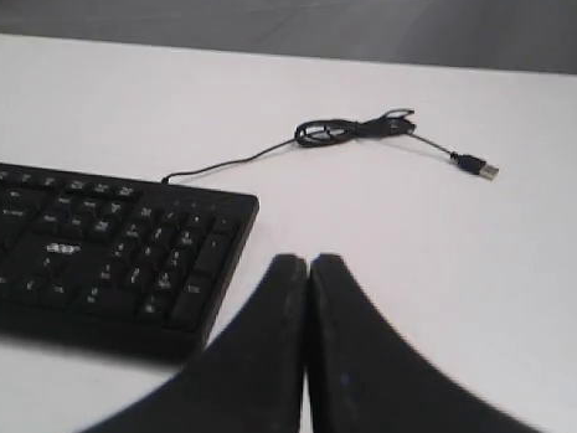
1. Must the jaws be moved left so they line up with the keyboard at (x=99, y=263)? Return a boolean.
True
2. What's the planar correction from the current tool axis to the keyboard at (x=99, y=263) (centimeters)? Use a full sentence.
The sideways and vertical offset from the gripper's axis to the keyboard at (x=99, y=263) is 12.8 cm left and 13.0 cm down.
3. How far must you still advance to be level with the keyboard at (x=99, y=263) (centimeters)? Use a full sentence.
Along where the gripper points, the separation between its tips and the keyboard at (x=99, y=263) is 25.1 cm.
